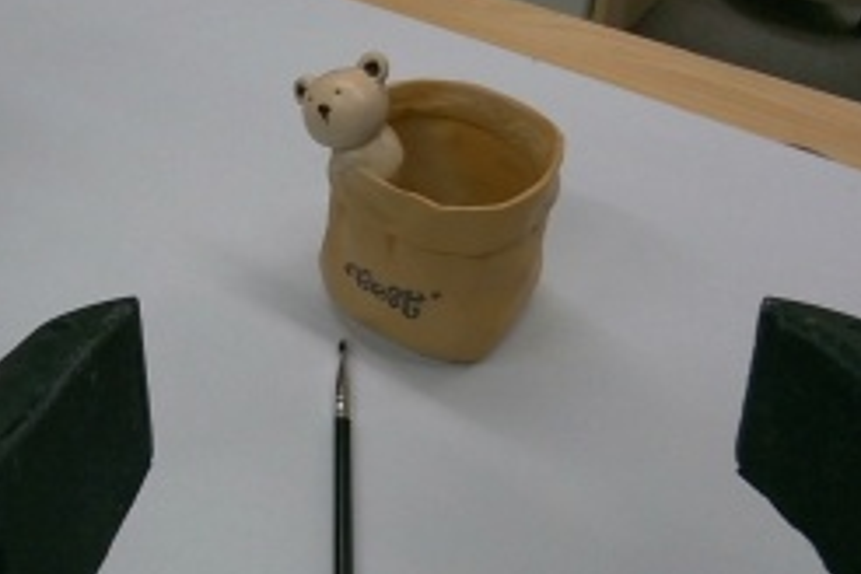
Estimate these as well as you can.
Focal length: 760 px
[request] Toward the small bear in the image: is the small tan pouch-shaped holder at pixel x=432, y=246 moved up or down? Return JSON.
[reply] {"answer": "up"}
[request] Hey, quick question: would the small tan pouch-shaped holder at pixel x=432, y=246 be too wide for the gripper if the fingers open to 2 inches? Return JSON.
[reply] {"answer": true}
